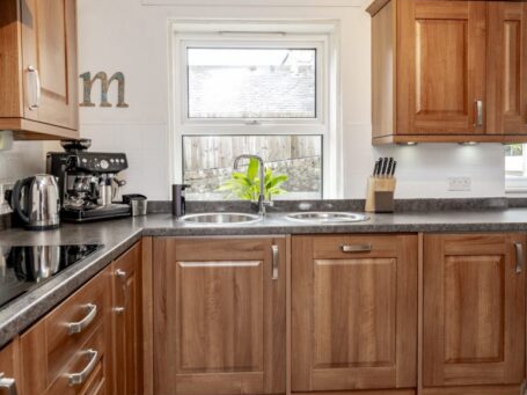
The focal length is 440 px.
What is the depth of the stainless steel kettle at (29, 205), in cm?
191.2
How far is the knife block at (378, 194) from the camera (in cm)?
252.5
